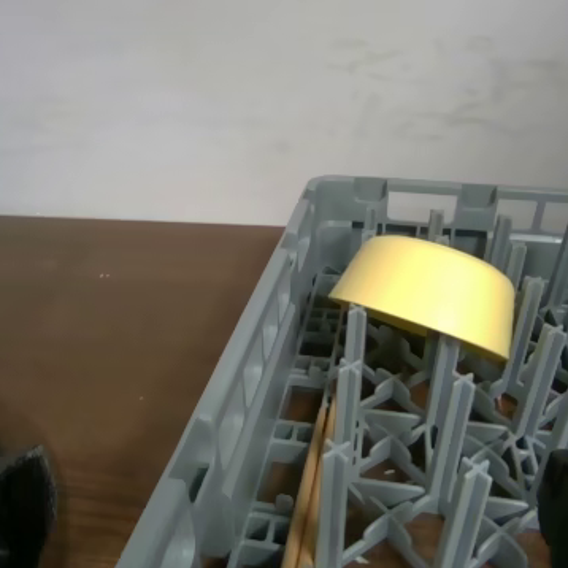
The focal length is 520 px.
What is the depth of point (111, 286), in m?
0.52
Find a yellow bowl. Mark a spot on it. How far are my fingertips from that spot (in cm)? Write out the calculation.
Where the fingertips would meet: pixel (292, 473), depth ~ 9.5 cm
Yellow bowl: pixel (422, 284), depth ~ 28.3 cm
Ahead = object depth - fingertip depth = 28.3 - 9.5 = 18.8 cm
Right of the fingertips ~ 7.1 cm
Down from the fingertips ~ -3.4 cm
Distance = sqrt(ahead**2 + right**2 + down**2) = sqrt(18.8**2 + 7.1**2 + (-3.4)**2) = 20.4 cm
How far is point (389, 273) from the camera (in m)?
0.29
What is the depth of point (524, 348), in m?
0.37
